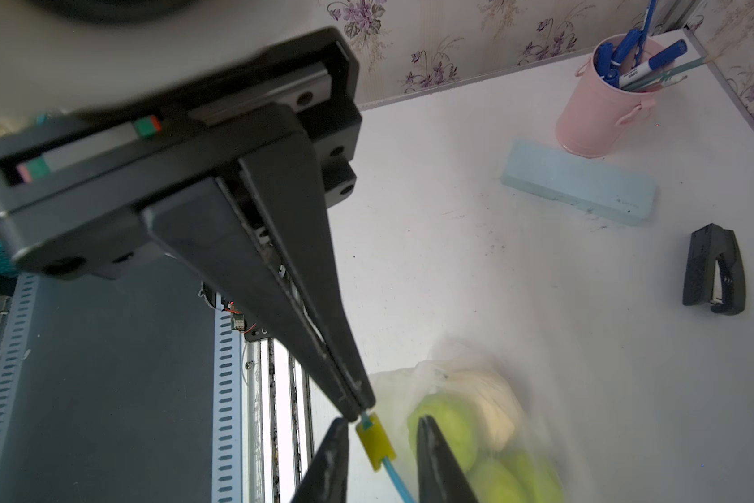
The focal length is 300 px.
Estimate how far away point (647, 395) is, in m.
0.36
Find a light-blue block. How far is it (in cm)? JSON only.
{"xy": [578, 183], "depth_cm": 43.7}
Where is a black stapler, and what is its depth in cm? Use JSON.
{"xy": [712, 269], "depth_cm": 37.1}
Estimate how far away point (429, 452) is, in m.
0.08
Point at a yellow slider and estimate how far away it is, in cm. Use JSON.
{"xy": [376, 444], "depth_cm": 10.5}
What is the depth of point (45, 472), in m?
0.42
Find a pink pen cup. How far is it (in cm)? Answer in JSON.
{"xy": [601, 110], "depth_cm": 40.1}
